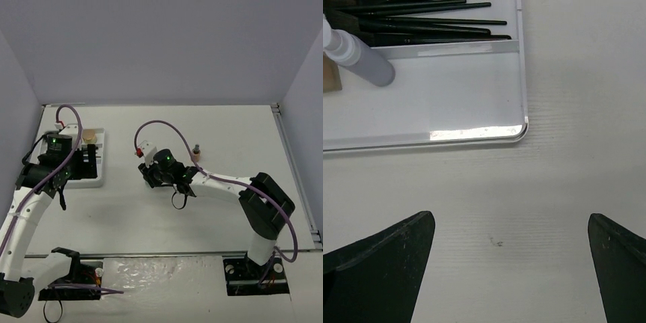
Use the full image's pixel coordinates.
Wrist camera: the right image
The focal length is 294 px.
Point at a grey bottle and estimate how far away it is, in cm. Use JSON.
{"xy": [357, 56], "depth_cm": 26.0}
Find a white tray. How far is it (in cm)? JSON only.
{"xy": [472, 134], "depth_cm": 34.4}
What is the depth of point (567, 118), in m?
0.350
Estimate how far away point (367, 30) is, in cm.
32.0
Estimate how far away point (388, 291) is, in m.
0.101
